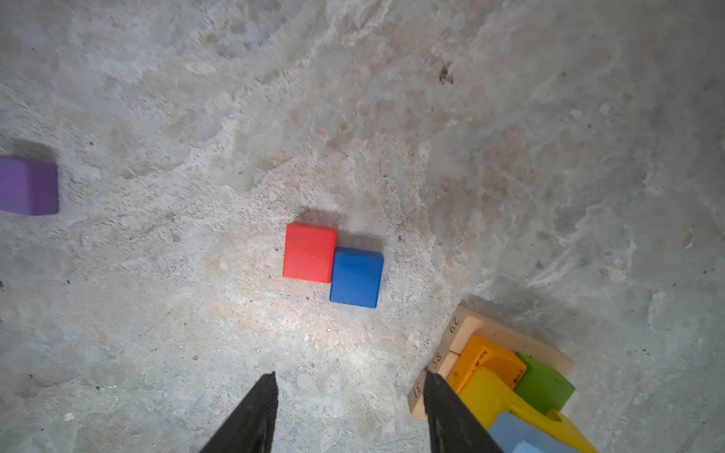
What is the depth value of the orange brick near (486,361), in centimetres? Roughly is fine.
14
How much more distant than the light-blue brick near (517,435) is the green brick near (543,386), in centimetres? Roughly is fine.
4
Find the real distance, not the image one, between the point at (311,259) and the orange brick near (486,361). (in centimetres) Roughly is fine.
11
how far away is the point at (311,259) from the camera in this shot
(in centimetres) Roughly is fine.
15
